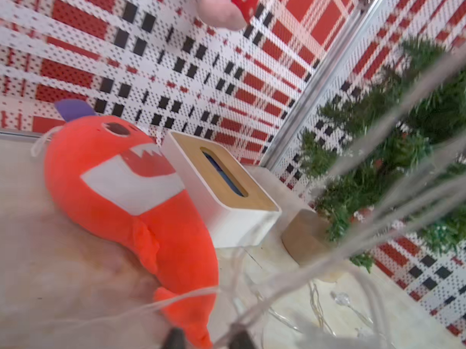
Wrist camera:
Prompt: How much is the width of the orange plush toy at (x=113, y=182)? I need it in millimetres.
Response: Somewhere near 87 mm.

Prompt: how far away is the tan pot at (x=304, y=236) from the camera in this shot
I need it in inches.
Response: Roughly 15 in from the viewpoint.

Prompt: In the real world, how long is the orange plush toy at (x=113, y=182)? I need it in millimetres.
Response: Probably 179 mm.

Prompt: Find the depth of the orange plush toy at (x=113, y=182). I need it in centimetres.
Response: Maybe 20 cm.

